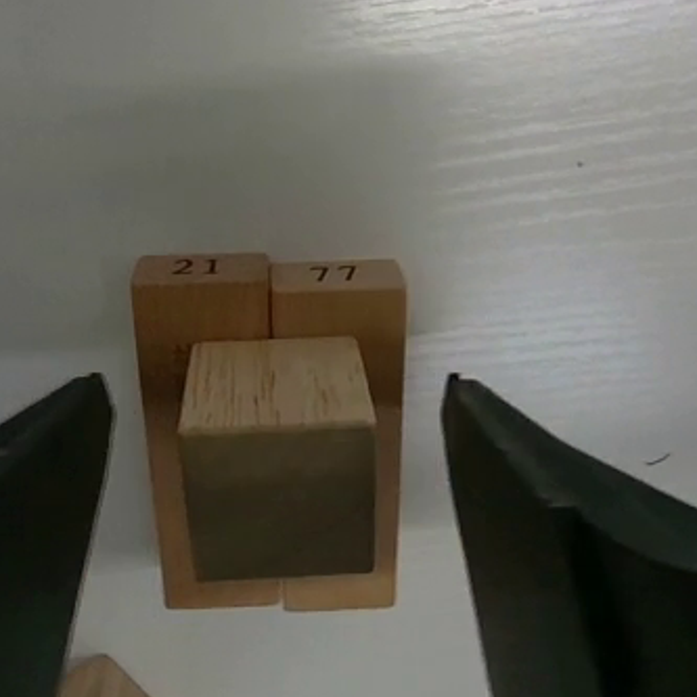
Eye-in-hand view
Prompt: Would tapping the tan block at (x=187, y=298) from the right move it closer to the middle of the image?
Response: no

Prompt: Would a person facing the camera need to reach to their right to get the tan block at (x=187, y=298)?
Response: yes

